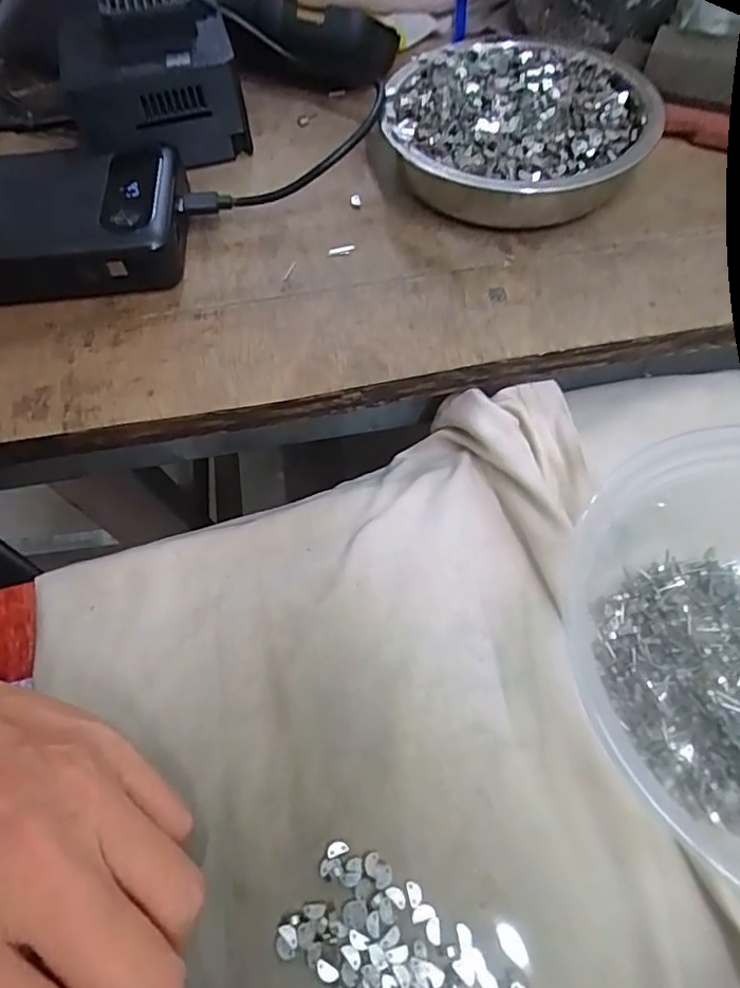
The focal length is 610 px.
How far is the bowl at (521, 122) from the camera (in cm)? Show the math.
Opposite edges: (380, 125), (665, 125)
True size: about 13.1 cm
Apparent size = 665 - 380 = 285 px
Distance from the camera = focal length * true size / apparent size = 610 * 13.1 / 285 = 28.0 cm
